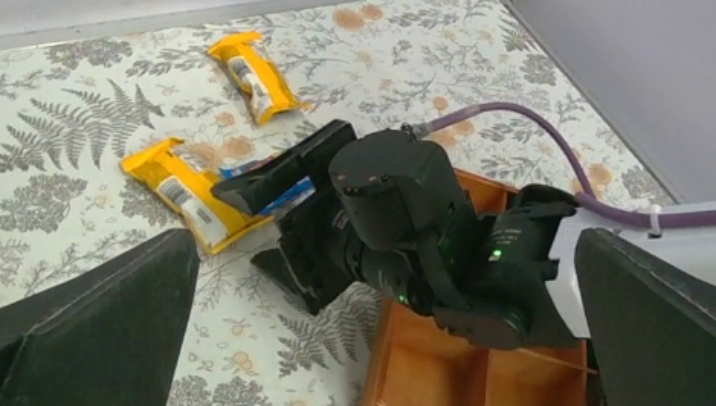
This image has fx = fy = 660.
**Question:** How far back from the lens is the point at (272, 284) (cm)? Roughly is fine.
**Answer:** 58 centimeters

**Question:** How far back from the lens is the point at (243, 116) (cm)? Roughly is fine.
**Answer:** 68 centimeters

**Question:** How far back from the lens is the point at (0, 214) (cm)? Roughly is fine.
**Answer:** 55 centimeters

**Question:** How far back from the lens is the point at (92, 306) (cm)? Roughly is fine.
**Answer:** 10 centimeters

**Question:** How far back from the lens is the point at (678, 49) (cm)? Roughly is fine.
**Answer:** 79 centimeters

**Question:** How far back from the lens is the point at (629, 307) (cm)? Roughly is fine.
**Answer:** 11 centimeters

